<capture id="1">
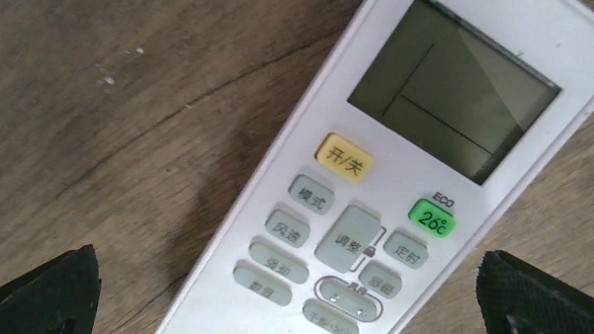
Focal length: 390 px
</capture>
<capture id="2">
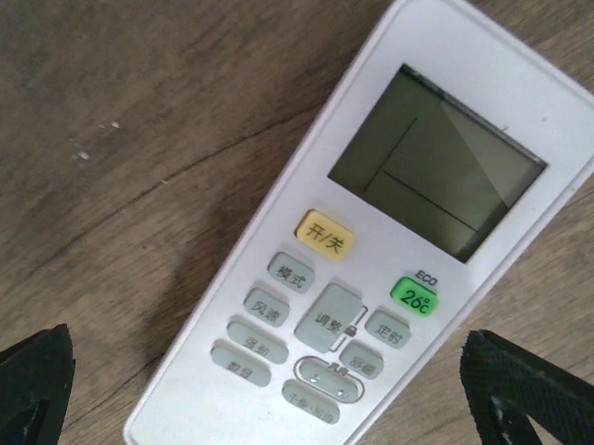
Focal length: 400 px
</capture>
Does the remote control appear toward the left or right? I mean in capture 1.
right
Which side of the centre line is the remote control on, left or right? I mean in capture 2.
right
